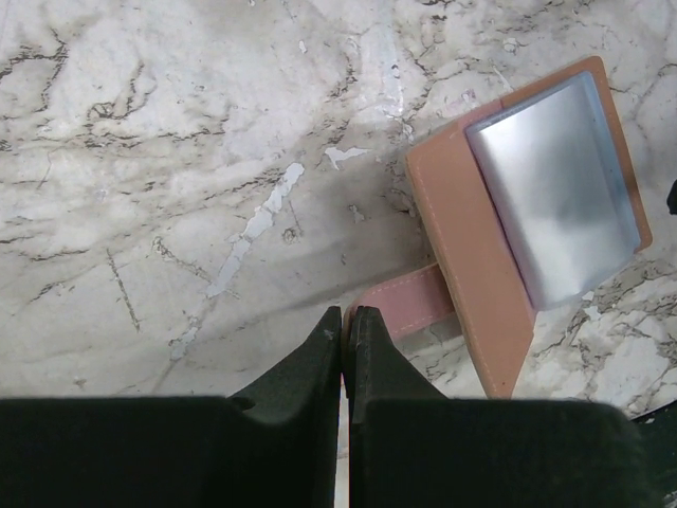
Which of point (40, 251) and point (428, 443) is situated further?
point (40, 251)

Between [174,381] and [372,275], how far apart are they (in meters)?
0.091

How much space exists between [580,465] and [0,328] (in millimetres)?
191

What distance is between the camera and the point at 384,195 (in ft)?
0.655

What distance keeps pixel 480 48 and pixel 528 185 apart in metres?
0.067

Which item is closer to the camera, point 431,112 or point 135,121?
point 135,121

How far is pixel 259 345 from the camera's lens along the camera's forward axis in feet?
0.628

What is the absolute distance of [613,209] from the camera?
0.696 ft

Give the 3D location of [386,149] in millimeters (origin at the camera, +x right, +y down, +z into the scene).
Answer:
(21, -45, 198)

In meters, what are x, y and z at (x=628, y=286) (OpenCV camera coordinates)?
(0.164, 0.018, 0.245)

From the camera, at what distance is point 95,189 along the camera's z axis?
16.9 cm

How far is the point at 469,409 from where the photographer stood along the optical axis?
0.107 ft

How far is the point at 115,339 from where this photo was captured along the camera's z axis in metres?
0.176

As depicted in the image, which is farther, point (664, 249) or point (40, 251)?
point (664, 249)

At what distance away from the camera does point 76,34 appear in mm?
163

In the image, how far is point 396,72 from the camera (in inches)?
7.69
